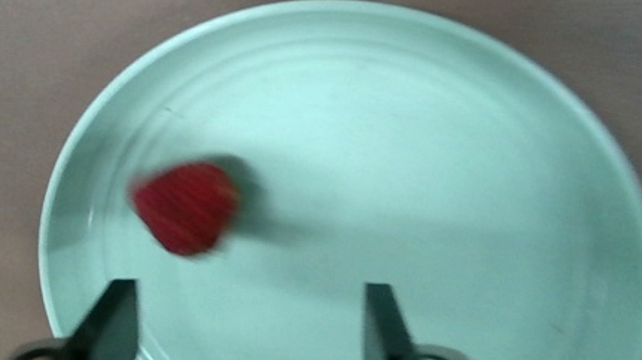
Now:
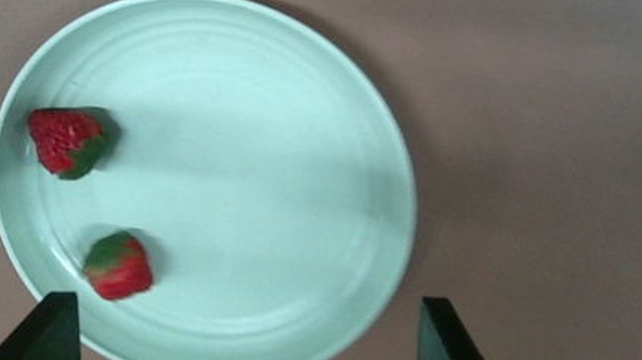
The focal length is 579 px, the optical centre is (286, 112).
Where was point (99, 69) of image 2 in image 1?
[206, 93]
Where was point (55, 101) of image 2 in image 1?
[139, 133]
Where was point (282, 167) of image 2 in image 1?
[443, 251]
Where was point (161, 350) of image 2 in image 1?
out of view
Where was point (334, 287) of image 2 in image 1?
out of view
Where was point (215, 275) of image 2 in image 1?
out of view
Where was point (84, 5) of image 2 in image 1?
[194, 1]
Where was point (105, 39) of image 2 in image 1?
[223, 54]
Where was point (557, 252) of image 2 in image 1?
out of view
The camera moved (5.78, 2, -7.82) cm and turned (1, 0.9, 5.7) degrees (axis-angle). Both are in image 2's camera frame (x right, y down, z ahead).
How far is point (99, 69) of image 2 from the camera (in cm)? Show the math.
Match in image 1: (206, 93)
Lens distortion: small
With the camera's turn undone = (206, 93) rotated by (-1, -0.9, -5.7) degrees = (196, 112)
Parallax in x = 196 - 99 = 97 px
Pixels from centre = 196 - 286 = -90 px
Depth = (focal length * move right - pixels from centre * move ahead) / parallax = (579 * 5.78 - (-90) * (-7.82)) / 97 = (3346.62 - 703.8) / 97 = 2642.82 / 97 = 27.2 cm
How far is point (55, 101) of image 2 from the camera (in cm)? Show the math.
Match in image 1: (139, 133)
Lens distortion: small
With the camera's turn undone = (139, 133) rotated by (-1, -0.9, -5.7) degrees = (132, 158)
Parallax in x = 132 - 55 = 77 px
Pixels from centre = 132 - 286 = -154 px
Depth = (focal length * move right - pixels from centre * move ahead) / parallax = (579 * 5.78 - (-154) * (-7.82)) / 77 = (3346.62 - 1204.28) / 77 = 2142.34 / 77 = 27.8 cm
